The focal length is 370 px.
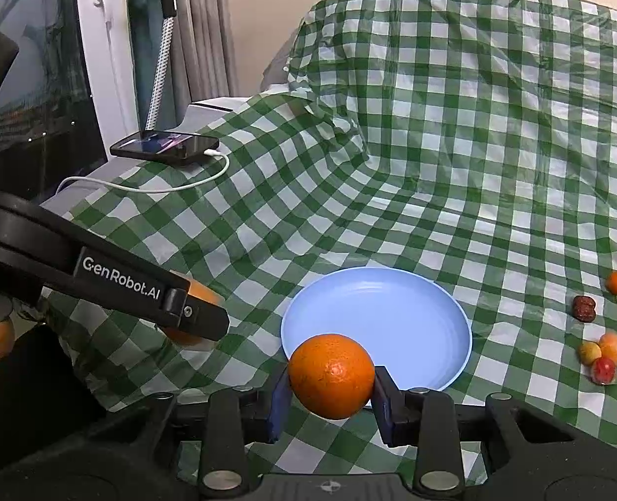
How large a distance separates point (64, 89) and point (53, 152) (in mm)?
321

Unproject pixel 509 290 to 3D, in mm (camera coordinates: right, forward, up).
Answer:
(259, 424, -47)

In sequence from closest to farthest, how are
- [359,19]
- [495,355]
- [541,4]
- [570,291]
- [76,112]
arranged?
[495,355]
[570,291]
[541,4]
[359,19]
[76,112]

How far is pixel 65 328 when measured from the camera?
11.09 inches

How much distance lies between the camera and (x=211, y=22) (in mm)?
911

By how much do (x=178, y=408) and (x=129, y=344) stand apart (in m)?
0.26

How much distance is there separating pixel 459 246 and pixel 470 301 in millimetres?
116

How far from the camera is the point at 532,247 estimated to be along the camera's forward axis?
0.49 m

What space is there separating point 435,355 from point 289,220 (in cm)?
28.3

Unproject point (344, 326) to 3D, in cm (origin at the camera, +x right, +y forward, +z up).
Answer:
(3.9, 39.3, -8.2)

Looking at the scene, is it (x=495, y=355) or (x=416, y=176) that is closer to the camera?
(x=495, y=355)

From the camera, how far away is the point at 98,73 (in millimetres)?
906

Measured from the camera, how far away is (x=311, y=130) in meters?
0.62

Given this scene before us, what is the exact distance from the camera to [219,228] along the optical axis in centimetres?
44.0

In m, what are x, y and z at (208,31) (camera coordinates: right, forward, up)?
(-0.298, 0.914, 0.643)

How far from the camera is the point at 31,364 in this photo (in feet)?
0.97

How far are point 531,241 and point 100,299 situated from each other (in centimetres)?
57.6

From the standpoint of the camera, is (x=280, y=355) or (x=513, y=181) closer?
(x=280, y=355)

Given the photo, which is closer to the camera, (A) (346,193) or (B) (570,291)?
(B) (570,291)

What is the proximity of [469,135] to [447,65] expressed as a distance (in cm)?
14.1

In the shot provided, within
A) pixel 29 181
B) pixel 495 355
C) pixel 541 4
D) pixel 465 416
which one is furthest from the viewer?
pixel 29 181

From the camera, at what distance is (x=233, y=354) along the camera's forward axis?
0.36m

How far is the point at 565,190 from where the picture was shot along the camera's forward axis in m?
0.52
